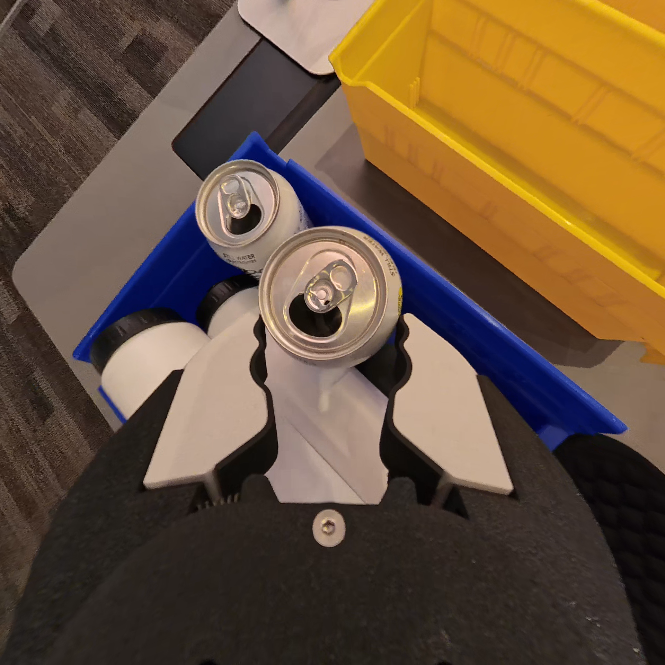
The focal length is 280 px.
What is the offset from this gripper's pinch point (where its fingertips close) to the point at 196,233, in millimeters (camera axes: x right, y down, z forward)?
(-103, -67, 69)

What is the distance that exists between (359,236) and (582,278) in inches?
6.35

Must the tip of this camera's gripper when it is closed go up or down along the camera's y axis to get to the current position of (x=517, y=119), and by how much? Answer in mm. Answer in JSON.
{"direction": "up", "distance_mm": 164}

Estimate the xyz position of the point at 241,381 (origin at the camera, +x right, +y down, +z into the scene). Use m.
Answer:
(-0.028, 0.015, 0.086)

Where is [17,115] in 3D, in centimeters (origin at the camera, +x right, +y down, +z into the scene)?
(-162.5, -112.2, 144.1)

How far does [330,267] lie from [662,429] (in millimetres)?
296

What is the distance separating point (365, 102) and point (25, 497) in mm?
1996

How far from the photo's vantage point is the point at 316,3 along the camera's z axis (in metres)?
0.302

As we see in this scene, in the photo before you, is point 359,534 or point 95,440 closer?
point 359,534

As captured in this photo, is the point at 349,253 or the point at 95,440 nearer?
the point at 349,253

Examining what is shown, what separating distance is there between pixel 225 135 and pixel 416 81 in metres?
0.209

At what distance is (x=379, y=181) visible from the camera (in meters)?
0.279

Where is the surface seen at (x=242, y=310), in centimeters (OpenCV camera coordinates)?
(-6.8, -1.7, 21.2)

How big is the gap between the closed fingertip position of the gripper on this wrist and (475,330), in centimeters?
9.5

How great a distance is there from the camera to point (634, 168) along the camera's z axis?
0.636 ft

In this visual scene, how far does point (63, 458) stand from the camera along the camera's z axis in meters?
1.238

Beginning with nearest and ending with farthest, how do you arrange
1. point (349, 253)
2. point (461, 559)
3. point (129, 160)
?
point (461, 559) → point (349, 253) → point (129, 160)

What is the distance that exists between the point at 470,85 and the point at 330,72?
0.491 feet

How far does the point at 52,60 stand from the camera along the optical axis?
4.639 ft

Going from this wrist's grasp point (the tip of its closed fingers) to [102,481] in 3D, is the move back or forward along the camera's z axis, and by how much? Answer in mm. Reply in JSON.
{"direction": "back", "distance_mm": 85}

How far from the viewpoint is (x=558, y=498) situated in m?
0.058

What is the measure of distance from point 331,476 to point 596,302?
213 millimetres

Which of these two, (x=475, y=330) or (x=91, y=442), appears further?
(x=91, y=442)

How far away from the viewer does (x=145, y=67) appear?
1282 millimetres

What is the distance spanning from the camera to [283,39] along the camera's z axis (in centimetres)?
30.7

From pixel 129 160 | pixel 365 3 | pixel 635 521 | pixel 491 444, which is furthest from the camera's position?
pixel 129 160

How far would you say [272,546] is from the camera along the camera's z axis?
0.047 meters
